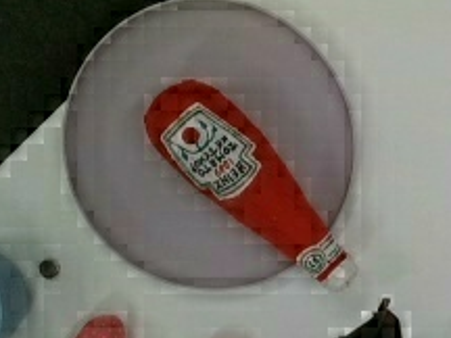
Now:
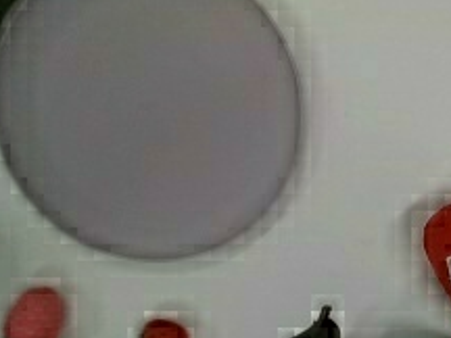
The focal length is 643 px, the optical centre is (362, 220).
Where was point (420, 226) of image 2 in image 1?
hidden
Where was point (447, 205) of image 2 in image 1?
hidden
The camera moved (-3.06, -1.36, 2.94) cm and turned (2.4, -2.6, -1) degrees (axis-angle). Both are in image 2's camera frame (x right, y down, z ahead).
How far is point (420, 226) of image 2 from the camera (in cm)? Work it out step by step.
Same point in image 1: hidden, so can't triangulate
Depth ≈ 53.4 cm
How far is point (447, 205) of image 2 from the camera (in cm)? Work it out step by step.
Same point in image 1: hidden, so can't triangulate
Depth ≈ 53.2 cm
